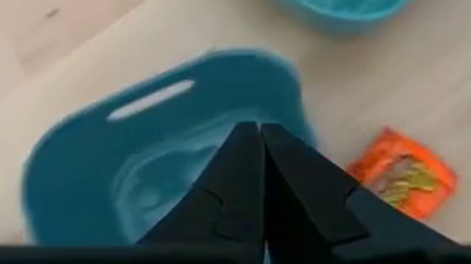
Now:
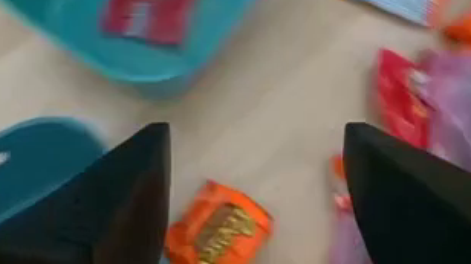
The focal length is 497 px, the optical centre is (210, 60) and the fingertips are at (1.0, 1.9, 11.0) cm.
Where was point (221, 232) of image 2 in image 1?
[397, 184]
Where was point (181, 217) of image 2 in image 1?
[355, 162]
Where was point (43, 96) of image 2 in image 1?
[217, 23]
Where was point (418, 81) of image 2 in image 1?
out of view
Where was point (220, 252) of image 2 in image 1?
[397, 205]
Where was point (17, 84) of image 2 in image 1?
[191, 8]
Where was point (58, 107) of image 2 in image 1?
[234, 37]
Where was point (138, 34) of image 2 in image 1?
out of view
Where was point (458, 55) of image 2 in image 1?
out of view
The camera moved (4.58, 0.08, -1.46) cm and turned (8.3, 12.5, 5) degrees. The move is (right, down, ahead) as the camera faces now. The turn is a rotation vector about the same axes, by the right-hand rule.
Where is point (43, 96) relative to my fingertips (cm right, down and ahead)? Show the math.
In image 1: (217, 23)
Lens distortion: small
Without the rotation = (217, 23) rotated by (-8.3, -12.5, -5) degrees = (107, 100)
Shift in x = 107 - 43 = 64 px
Pixels from centre = 107 - 210 = -103 px
Depth = (focal length * move right - pixels from centre * move ahead) / shift = (497 * 4.58 - (-103) * (-1.46)) / 64 = (2276.26 - 150.38) / 64 = 2125.88 / 64 = 33.2 cm
Right of the camera = (x - centre x) * depth / focal length = (43 - 210) * 33.2 / 497 = -11.2 cm
Down from the camera = (y - centre y) * depth / focal length = (96 - 60) * 33.2 / 497 = 2.4 cm
Offset = (right, down, depth) - fingertips = (-11.2, 2.4, 33.2) - (1.0, 1.9, 11.0) = (-12.2, 0.5, 22.2) cm
Between the fingers? no
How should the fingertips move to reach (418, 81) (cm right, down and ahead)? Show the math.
In image 1: out of view, so can't triangulate
Depth by eye ~ 31.4 cm
Right of the camera = (x - centre x) * depth / focal length = (418 - 210) * 31.4 / 497 = 13.1 cm
Down from the camera = (y - centre y) * depth / focal length = (81 - 60) * 31.4 / 497 = 1.3 cm
Offset = (right, down, depth) - fingertips = (13.1, 1.3, 31.4) - (1.0, 1.9, 11.0) = (12.1, -0.6, 20.4) cm
Between the fingers? no
